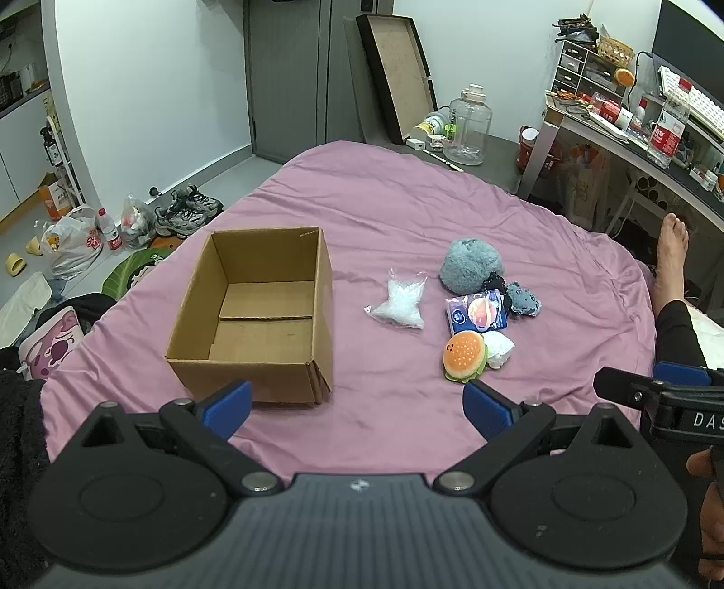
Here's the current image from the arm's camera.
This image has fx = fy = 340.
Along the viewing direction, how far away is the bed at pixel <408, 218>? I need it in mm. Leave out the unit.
600

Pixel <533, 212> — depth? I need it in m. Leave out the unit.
0.627

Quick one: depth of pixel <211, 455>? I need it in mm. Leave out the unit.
66

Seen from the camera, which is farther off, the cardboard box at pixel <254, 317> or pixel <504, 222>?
pixel <504, 222>

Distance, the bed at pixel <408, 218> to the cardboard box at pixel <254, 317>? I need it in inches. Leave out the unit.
13.1

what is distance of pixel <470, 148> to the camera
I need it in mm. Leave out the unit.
824

